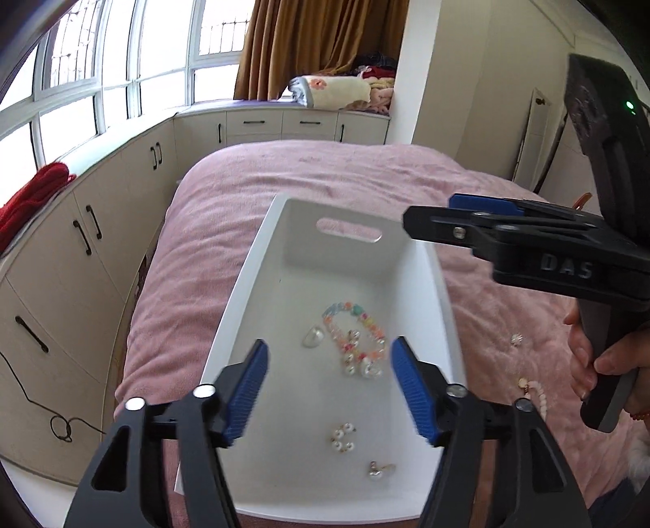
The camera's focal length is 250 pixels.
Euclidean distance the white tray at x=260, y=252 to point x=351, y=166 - 484 mm
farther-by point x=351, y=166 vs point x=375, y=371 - 337 mm
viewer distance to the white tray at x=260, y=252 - 206 mm
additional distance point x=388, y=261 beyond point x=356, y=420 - 103 mm
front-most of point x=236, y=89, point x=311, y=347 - point x=311, y=347
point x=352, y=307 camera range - 308 mm
